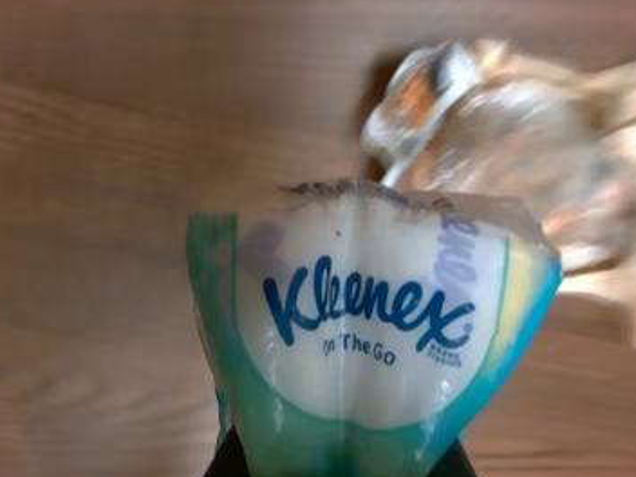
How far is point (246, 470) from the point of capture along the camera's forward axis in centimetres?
7.0

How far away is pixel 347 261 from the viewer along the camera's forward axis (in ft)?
0.21

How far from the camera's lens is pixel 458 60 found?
289 millimetres

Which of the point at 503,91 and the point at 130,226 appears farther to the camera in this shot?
the point at 130,226

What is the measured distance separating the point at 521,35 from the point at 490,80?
32mm

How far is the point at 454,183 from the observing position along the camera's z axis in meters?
0.28

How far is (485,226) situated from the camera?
6.4 centimetres

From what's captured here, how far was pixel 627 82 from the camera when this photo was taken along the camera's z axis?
29.9cm

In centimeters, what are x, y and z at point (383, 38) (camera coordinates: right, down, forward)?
(3.3, -9.9, 29.5)

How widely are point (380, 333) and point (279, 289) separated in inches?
0.46

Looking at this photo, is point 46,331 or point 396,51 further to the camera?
point 46,331

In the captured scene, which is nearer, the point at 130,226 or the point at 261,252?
the point at 261,252

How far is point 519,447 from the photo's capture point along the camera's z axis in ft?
1.24

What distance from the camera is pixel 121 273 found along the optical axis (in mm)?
324

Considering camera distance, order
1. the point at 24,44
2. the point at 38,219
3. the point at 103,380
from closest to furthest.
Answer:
1. the point at 24,44
2. the point at 38,219
3. the point at 103,380

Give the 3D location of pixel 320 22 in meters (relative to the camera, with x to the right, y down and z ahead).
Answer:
(0.001, -0.106, 0.290)

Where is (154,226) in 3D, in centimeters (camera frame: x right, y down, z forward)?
(-8.9, -0.6, 31.7)

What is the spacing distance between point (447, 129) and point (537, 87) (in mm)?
50

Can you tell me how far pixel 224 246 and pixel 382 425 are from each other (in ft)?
0.09

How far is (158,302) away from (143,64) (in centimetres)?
13.0

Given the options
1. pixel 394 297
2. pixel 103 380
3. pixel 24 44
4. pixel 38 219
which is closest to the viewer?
pixel 394 297

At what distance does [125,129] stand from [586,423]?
330 mm

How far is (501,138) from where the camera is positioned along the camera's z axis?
0.939 ft
